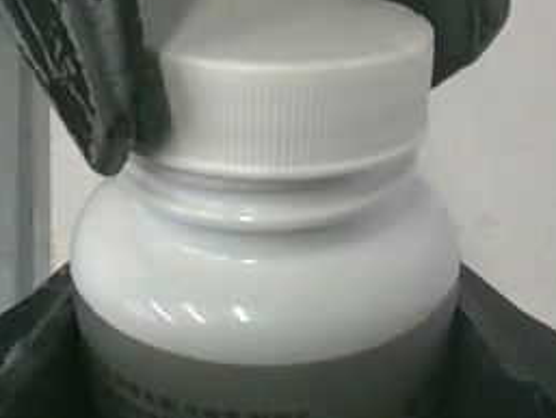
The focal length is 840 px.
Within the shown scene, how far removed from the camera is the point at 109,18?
0.076 meters

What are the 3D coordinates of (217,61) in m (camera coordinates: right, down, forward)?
(-0.006, -0.015, 0.085)

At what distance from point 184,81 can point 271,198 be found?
0.61 inches

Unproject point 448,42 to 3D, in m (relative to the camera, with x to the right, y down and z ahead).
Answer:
(0.021, -0.020, 0.102)

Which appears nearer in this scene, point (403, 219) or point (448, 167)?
point (403, 219)

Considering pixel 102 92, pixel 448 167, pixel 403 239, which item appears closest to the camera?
pixel 102 92

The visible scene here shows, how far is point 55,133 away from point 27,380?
357mm

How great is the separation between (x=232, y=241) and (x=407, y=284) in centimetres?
2.1

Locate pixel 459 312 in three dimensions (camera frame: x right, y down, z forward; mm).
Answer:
(24, 13, 111)

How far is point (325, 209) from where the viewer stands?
0.300ft

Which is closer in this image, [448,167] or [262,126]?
[262,126]

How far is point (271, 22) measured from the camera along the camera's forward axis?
9.6 centimetres

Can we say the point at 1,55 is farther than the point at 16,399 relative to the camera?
Yes

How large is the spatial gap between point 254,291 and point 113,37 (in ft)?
0.105

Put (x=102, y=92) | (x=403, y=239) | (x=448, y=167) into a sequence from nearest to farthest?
(x=102, y=92) < (x=403, y=239) < (x=448, y=167)

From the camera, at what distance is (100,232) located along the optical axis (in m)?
0.102

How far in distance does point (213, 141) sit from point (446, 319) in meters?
0.041

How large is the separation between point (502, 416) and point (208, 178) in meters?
0.040

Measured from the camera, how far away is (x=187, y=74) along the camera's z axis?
0.280 feet

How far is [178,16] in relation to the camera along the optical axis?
9.7 centimetres

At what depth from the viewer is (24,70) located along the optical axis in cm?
45.7

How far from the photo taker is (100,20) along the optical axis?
0.076 metres

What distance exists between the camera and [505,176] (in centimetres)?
38.3
